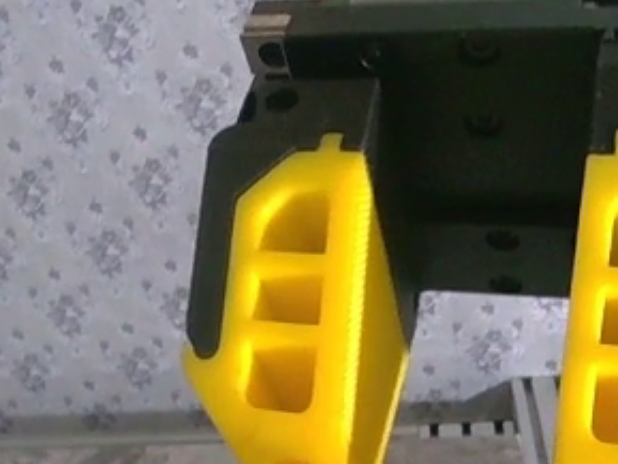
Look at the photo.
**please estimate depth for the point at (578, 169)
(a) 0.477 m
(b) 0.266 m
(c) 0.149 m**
c

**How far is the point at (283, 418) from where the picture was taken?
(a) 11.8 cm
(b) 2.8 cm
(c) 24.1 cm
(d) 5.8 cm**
a

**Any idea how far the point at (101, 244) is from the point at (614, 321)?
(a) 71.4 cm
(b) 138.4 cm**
a

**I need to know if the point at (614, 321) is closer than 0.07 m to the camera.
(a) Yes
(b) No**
b

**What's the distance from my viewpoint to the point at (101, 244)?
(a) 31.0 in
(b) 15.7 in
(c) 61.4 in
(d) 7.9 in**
a

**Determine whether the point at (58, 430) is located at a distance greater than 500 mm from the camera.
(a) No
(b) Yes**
b

